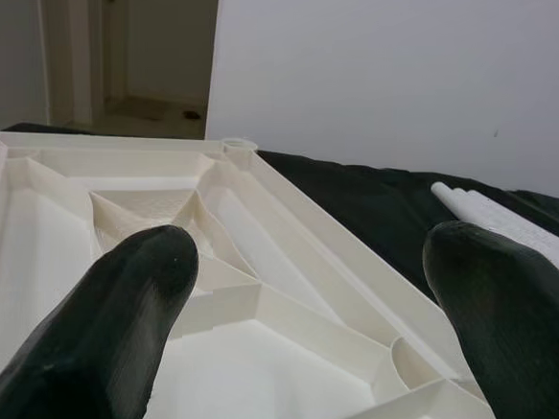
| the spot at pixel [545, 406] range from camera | 6.1 centimetres |
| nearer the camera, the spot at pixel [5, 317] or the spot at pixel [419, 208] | The spot at pixel [5, 317] |
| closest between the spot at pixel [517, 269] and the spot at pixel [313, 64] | The spot at pixel [517, 269] |
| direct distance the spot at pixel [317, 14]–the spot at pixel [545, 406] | 60.8 centimetres |
